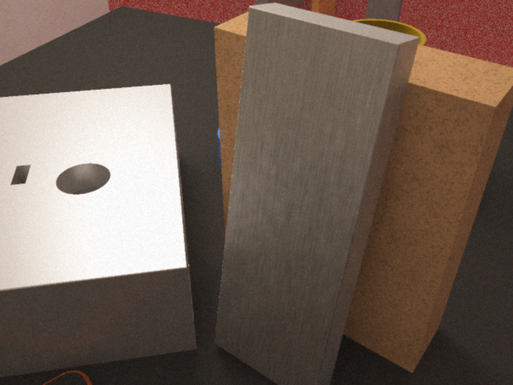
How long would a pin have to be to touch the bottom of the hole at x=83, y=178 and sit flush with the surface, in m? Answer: 0.019
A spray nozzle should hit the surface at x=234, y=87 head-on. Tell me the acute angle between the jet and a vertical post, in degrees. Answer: 90
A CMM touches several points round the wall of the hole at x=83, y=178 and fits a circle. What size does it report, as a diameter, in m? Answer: 0.032
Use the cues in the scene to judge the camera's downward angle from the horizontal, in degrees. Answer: 38
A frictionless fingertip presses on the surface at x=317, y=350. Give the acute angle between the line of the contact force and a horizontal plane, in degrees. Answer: 11
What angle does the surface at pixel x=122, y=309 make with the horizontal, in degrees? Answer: 90
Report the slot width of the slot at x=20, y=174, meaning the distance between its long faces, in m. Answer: 0.009
